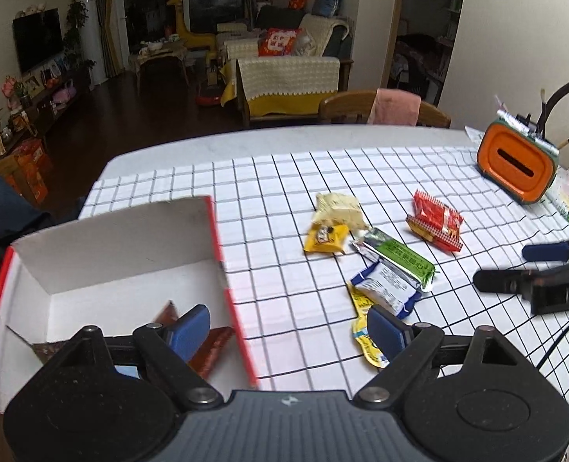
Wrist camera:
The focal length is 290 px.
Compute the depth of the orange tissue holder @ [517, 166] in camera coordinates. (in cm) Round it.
roughly 48 centimeters

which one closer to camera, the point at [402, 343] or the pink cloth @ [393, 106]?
the point at [402, 343]

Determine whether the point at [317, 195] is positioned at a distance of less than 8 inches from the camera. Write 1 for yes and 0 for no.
0

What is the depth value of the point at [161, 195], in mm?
roughly 471 millimeters

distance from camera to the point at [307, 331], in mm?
roughly 316 millimeters

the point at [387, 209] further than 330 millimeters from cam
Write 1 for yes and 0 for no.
1

